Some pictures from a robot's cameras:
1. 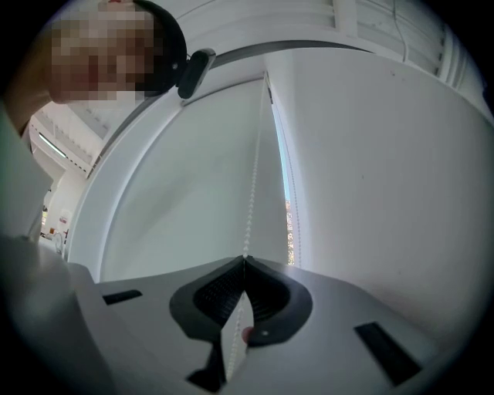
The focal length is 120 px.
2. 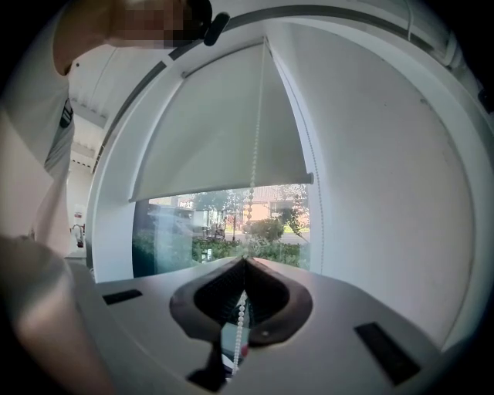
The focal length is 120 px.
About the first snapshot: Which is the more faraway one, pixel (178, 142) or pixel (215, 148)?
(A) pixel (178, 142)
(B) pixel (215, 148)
A
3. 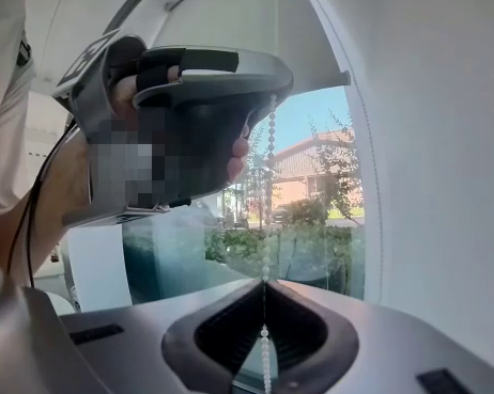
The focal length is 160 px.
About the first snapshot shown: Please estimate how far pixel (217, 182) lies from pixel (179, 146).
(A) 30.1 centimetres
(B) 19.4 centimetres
A
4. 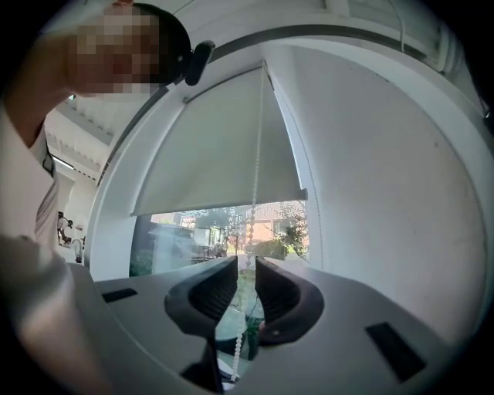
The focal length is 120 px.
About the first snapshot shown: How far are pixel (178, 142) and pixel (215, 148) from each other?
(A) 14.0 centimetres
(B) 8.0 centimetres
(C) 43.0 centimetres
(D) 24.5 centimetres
D
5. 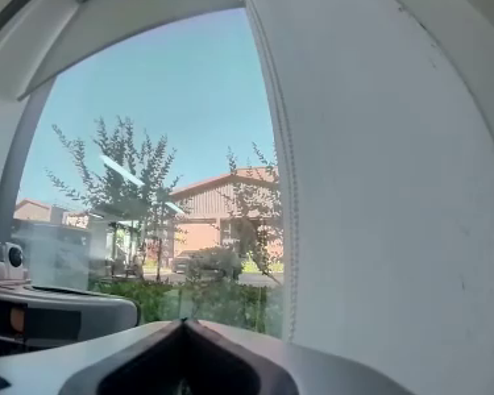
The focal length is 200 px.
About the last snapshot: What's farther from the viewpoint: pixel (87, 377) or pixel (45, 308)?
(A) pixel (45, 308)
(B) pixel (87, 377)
A
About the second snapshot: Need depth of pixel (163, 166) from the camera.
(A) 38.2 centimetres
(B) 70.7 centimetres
A
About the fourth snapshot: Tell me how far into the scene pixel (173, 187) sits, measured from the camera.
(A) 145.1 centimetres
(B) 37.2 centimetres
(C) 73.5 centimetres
B
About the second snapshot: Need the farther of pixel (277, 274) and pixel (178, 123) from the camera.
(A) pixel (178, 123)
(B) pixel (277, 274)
A
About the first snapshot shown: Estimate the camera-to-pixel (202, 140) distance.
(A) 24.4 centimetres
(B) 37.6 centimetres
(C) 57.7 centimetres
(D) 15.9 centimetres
B
